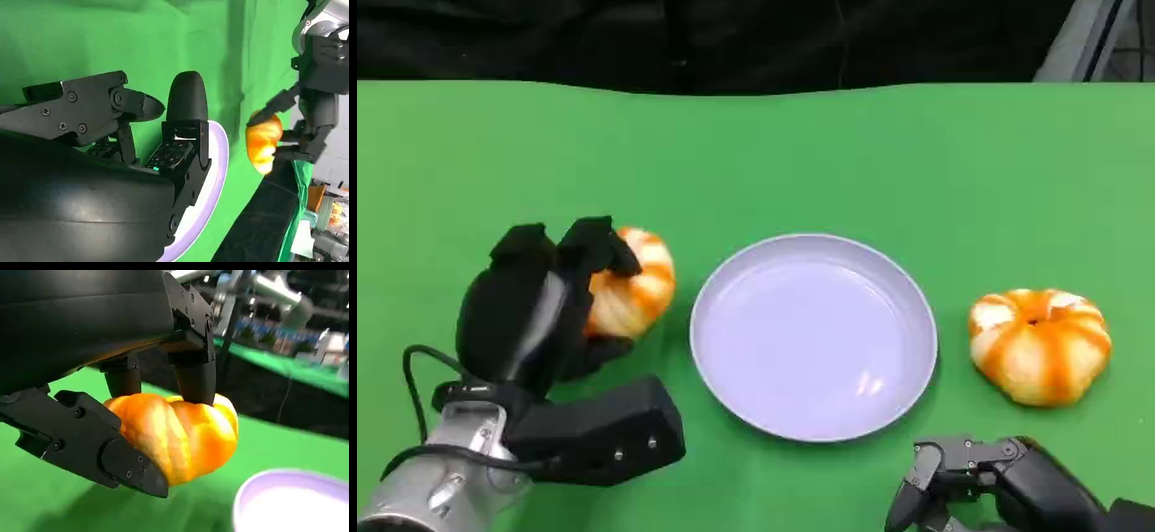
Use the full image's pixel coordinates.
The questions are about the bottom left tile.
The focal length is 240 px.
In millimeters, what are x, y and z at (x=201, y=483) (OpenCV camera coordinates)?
(26, 79, 223)

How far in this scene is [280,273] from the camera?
1.48 meters

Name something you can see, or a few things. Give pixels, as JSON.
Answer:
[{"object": "bread", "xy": [185, 435]}]

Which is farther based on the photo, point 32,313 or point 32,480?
point 32,480

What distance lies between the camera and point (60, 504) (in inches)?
6.51

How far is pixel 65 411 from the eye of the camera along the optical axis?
0.08 metres

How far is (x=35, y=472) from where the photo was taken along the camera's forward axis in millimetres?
191

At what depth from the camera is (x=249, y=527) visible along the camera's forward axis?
6.67 inches

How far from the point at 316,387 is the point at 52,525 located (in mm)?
802

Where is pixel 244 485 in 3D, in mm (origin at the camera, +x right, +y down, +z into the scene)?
(55, 66, 180)

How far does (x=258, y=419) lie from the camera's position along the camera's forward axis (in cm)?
80.5

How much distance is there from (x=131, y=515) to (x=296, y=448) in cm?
28.8

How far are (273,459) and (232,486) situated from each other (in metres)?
0.11

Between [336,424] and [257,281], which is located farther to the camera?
[257,281]

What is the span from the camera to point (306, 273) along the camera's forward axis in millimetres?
4712

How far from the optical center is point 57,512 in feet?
0.52

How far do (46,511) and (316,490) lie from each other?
0.23m

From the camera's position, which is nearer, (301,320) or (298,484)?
(298,484)
